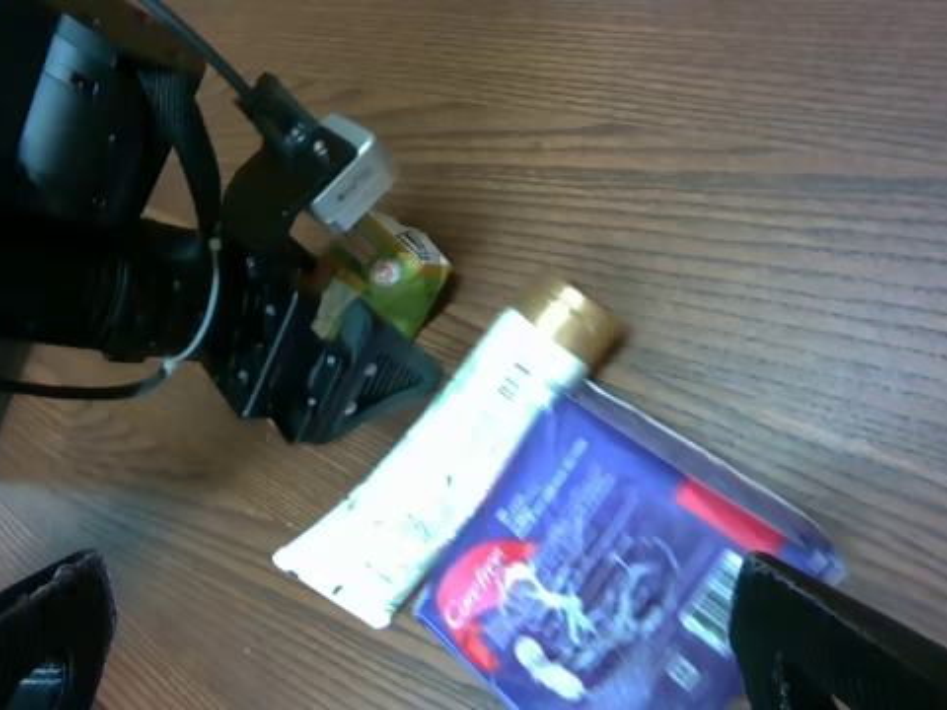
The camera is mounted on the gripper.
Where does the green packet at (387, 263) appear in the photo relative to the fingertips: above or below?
Above.
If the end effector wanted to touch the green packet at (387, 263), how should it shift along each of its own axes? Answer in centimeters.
Left: 1.7 centimeters; down: 2.4 centimeters; forward: 24.7 centimeters.
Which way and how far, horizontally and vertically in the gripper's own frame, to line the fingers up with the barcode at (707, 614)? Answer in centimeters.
Right: 10.5 centimeters; down: 11.2 centimeters.
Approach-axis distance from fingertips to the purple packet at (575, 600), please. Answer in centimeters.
11.8 centimeters.
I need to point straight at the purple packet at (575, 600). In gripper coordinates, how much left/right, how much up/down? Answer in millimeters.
Right: 61 millimeters; down: 123 millimeters.
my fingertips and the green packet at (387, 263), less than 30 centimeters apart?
Yep.
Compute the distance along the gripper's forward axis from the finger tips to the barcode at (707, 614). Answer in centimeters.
10.0 centimeters.
